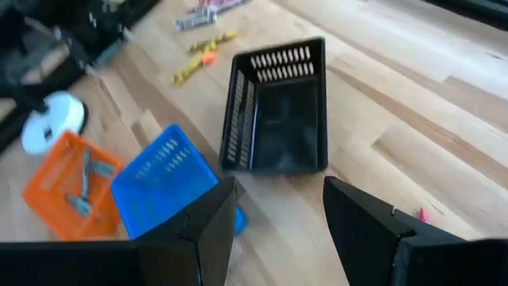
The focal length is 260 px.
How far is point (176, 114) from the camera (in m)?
0.397
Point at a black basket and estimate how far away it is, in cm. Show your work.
Pixel: (274, 130)
Edge pixels: (271, 48), (274, 173)
Apparent span = √((274 - 271)² + (173 - 48)²) = 125 px
Actual span ≈ 15.0 cm
Distance from the camera = focal length × actual span / apparent span = 260 × 15.0 / 125 = 31.2 cm
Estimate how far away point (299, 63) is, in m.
0.317
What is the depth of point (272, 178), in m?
0.302
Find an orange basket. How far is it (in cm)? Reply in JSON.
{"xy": [55, 183], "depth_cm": 39.5}
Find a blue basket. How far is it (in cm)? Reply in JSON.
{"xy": [168, 175], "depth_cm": 35.3}
